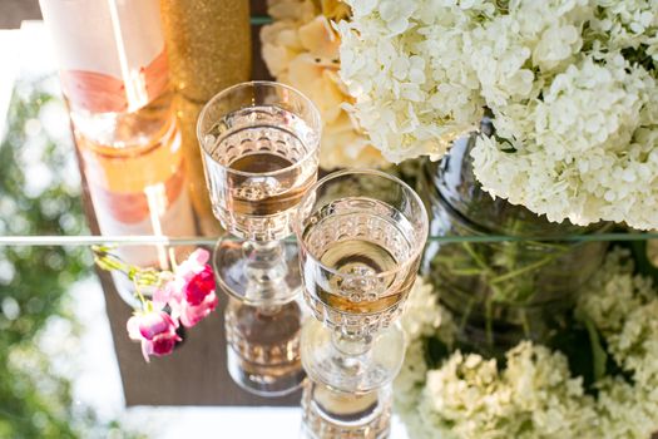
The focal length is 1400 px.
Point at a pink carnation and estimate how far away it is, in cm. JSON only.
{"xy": [191, 290], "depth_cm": 88.1}
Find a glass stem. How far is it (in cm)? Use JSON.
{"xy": [266, 267], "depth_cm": 93.7}
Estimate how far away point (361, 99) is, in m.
0.784
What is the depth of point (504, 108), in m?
0.736
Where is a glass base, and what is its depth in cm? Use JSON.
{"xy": [351, 364], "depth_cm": 90.1}
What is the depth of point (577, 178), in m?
0.742
